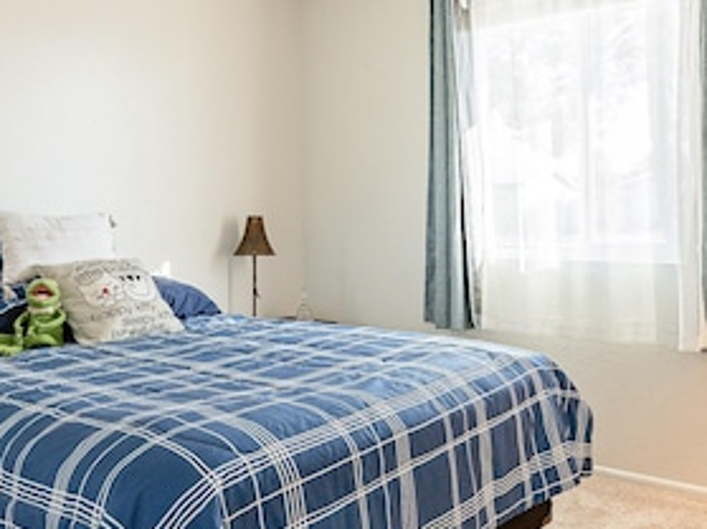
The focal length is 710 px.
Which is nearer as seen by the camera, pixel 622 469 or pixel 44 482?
pixel 44 482

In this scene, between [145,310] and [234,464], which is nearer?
[234,464]

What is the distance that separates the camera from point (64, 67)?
10.6 ft

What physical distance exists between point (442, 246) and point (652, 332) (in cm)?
109

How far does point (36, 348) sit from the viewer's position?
2.55 metres

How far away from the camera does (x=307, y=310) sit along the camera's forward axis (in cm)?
424

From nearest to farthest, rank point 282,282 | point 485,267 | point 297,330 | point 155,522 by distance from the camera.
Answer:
point 155,522 < point 297,330 < point 485,267 < point 282,282

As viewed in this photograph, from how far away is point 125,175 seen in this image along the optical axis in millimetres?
3476

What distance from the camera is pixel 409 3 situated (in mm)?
3735

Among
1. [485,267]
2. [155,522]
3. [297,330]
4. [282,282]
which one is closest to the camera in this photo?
[155,522]

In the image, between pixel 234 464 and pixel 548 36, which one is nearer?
pixel 234 464

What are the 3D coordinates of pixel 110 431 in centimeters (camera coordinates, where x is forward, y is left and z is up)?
(157, 50, -34)

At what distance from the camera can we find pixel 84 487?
1448 millimetres

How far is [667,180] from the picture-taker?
283 cm

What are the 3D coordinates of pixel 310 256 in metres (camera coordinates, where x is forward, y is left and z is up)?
(4.34, 0.24, 0.06)

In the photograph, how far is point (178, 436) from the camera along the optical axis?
1515 mm

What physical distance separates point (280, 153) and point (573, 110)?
1810 millimetres

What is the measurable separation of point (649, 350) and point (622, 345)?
0.12 meters

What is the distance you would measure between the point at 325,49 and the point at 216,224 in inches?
48.1

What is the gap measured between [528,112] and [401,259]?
1097 millimetres

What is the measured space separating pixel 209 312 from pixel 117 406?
1446 millimetres

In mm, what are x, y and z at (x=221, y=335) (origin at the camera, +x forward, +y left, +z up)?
(2736, 474, -254)

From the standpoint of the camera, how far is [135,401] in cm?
180
